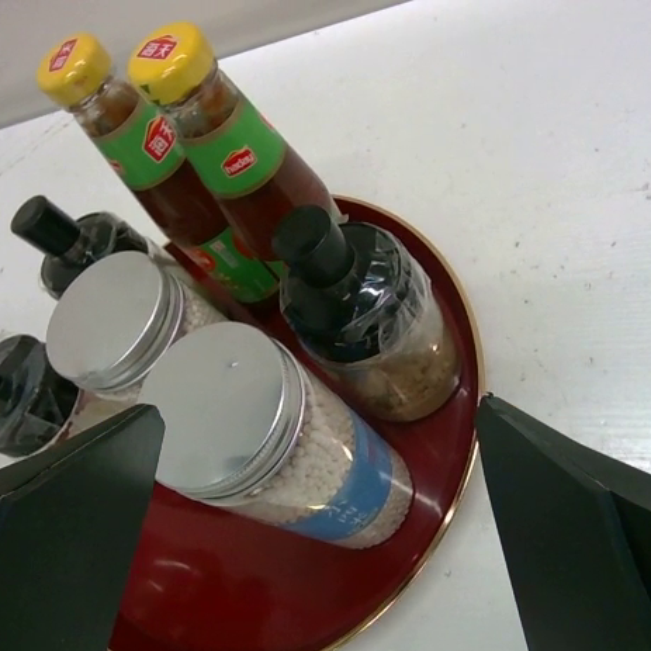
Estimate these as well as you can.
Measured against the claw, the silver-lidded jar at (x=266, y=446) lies left.
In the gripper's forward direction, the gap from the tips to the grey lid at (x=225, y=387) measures 0.8 inches.
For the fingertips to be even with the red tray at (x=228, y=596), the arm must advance 0.3 inches.
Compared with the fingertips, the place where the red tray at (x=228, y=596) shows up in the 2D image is lower.
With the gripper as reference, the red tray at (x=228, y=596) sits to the left.
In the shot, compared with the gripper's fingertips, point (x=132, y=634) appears lower.
